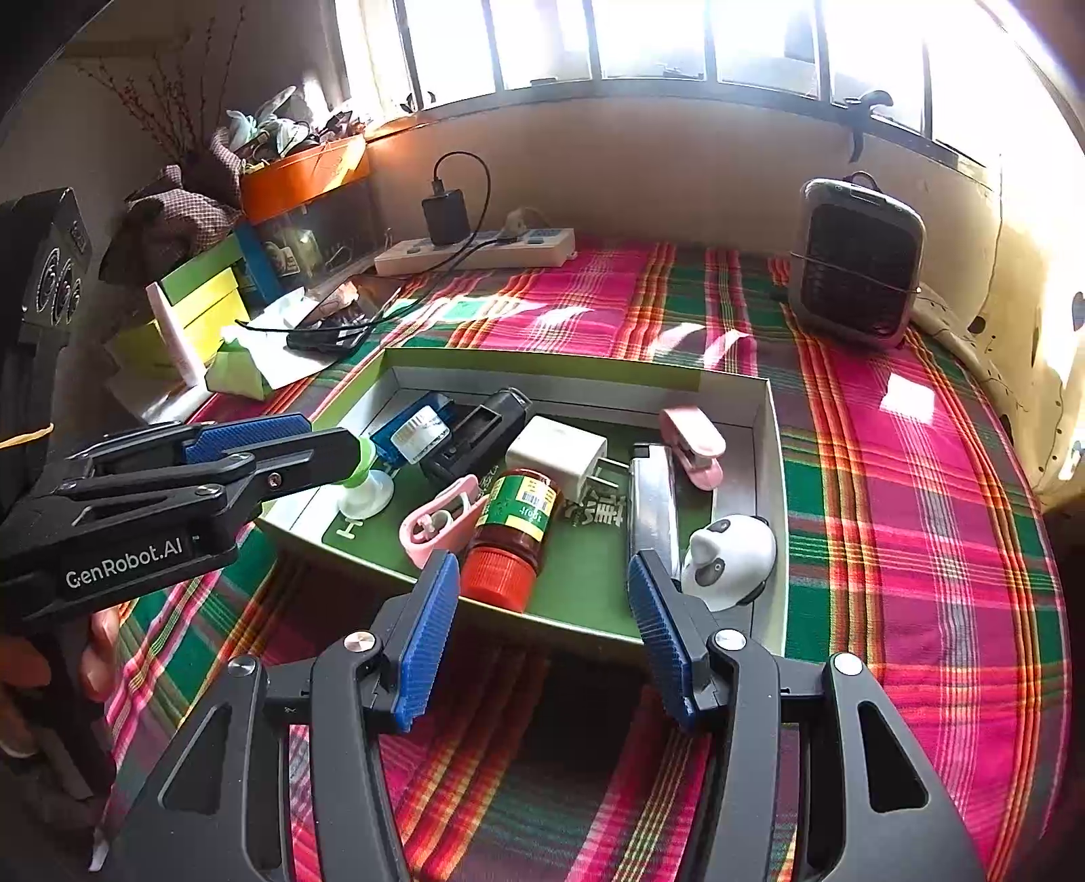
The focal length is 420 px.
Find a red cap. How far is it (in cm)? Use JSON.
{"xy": [495, 577], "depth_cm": 14.6}
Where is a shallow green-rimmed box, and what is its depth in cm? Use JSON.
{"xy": [578, 608], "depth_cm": 16.3}
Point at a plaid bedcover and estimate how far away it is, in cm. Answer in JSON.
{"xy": [548, 800], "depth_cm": 11.0}
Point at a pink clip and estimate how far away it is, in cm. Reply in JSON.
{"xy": [698, 445], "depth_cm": 18.3}
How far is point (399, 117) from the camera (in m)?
0.47
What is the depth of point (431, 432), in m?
0.21
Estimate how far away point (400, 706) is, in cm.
6.4
